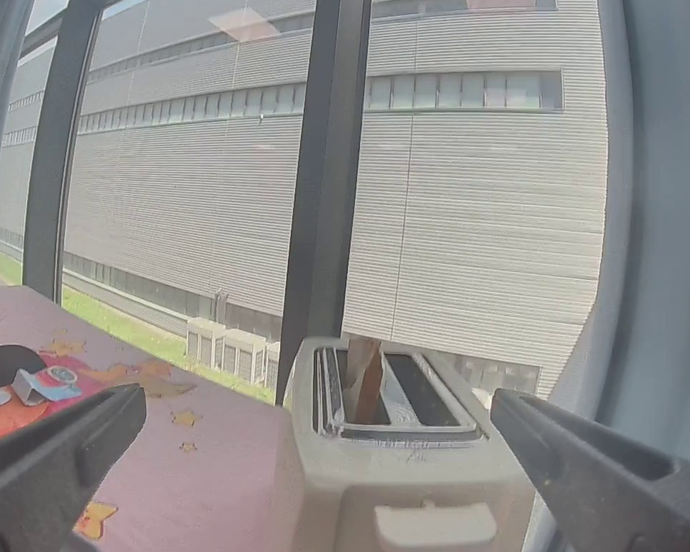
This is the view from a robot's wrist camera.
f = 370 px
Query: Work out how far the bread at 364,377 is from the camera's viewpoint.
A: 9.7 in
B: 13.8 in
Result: A: 9.7 in
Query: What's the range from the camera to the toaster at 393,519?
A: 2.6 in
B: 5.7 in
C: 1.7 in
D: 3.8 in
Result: B: 5.7 in
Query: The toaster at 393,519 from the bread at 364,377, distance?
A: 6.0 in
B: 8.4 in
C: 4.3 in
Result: C: 4.3 in
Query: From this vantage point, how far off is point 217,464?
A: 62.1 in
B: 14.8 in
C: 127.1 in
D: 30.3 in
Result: B: 14.8 in
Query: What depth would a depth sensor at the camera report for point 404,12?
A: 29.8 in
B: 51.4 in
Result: A: 29.8 in
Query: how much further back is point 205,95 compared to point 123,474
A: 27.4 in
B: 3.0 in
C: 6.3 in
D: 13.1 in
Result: A: 27.4 in
